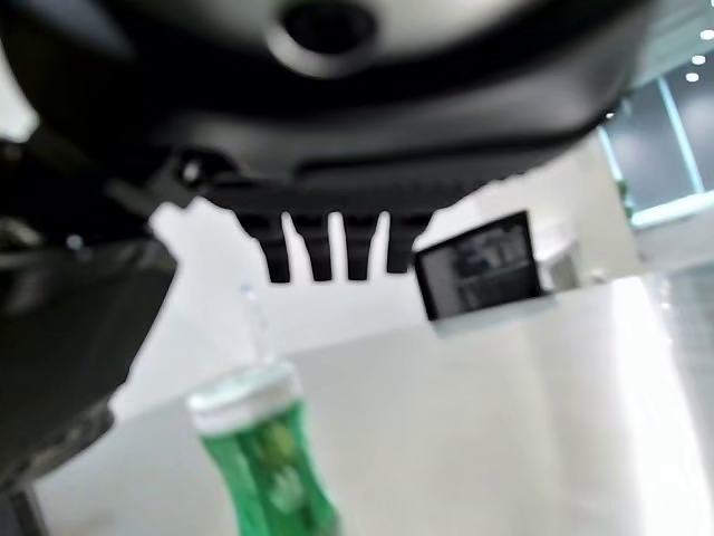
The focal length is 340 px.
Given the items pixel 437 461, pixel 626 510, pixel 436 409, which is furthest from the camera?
pixel 436 409

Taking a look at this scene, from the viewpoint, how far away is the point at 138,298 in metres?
0.07

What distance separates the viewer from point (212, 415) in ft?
0.48

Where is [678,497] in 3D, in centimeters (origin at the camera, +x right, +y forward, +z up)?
(11.7, 11.8, -7.9)

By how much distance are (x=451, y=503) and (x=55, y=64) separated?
0.21 metres

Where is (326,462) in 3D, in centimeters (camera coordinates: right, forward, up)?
(-2.5, 28.1, -15.3)

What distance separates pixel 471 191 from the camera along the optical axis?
0.235 feet

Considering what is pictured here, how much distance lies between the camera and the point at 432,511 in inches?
6.66

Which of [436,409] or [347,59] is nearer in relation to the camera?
[347,59]

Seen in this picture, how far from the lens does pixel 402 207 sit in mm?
79

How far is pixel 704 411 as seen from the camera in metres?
0.15

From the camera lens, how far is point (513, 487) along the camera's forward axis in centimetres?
16.2

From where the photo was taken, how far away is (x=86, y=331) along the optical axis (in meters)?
0.07

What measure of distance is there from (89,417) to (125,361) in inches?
0.74

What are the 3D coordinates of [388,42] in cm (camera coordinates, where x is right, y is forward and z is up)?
(0.4, 4.2, 2.9)

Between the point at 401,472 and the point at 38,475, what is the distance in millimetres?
189

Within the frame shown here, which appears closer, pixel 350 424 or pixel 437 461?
pixel 437 461

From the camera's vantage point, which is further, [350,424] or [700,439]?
[350,424]

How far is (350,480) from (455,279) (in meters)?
0.95

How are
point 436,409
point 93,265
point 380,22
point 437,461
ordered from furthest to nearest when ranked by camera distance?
point 436,409 > point 437,461 > point 93,265 > point 380,22

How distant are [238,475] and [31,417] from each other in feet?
0.33

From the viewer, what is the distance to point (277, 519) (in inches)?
5.85

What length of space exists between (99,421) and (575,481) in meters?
0.18
